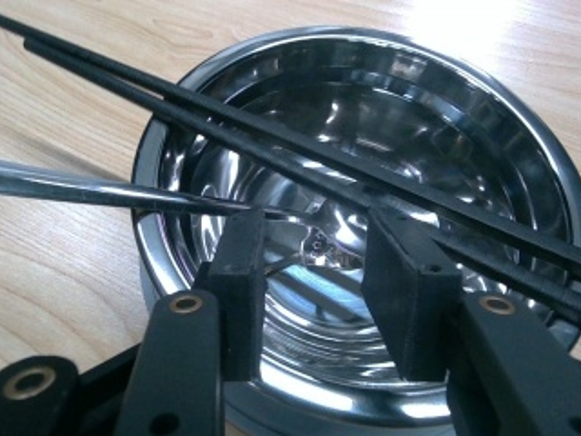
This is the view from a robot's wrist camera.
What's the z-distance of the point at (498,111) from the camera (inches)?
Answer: I'd say 5.6 in.
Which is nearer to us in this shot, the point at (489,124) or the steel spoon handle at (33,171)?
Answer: I'd say the steel spoon handle at (33,171).
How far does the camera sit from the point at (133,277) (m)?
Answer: About 0.147 m from the camera.
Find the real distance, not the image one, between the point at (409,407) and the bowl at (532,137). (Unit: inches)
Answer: Estimated: 4.0 in.
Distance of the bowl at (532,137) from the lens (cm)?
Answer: Estimated at 13.3 cm.
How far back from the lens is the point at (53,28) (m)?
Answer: Around 0.214 m.
